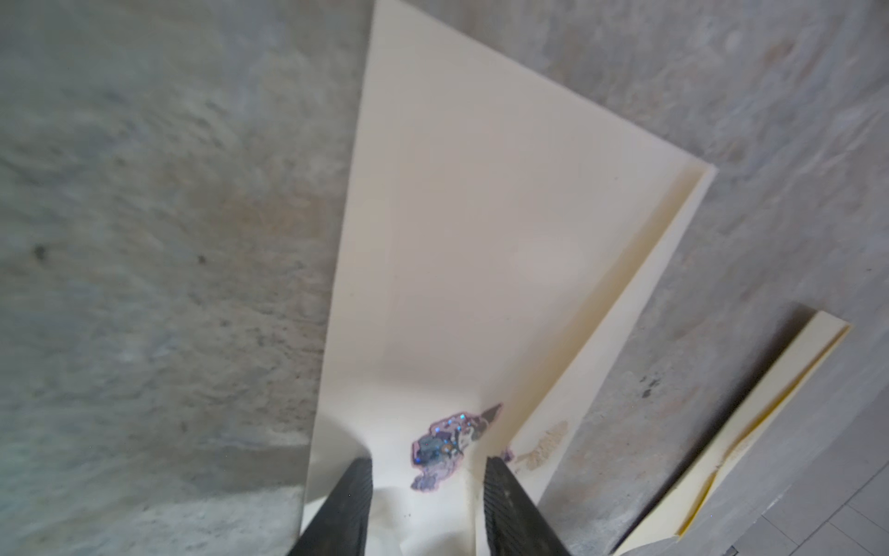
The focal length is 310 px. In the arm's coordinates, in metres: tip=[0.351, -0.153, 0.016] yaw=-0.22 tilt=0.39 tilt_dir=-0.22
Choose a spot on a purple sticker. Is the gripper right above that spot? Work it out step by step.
Purple sticker: pixel (436, 452)
Spot straight below the gripper: (414, 447)
Gap right in the picture ~ 0.008 m
Gap up in the picture ~ -0.006 m
Picture right, in the arm's axes = (cos(yaw), sin(yaw)) = (cos(-0.22), sin(-0.22)) = (0.976, -0.218)
Picture up, in the arm's axes = (-sin(yaw), cos(yaw)) = (0.218, 0.976)
Move = gap right * picture right + gap up * picture up = 0.008 * (0.976, -0.218) + (-0.006) * (0.218, 0.976) = (0.006, -0.008) m
Goal = tip + move = (0.351, -0.153) + (0.006, -0.008) = (0.357, -0.161) m
Distance to move = sqrt(0.006**2 + (-0.008)**2) = 0.010 m
Lined up (within 0.02 m)? 0.010 < 0.02, so yes
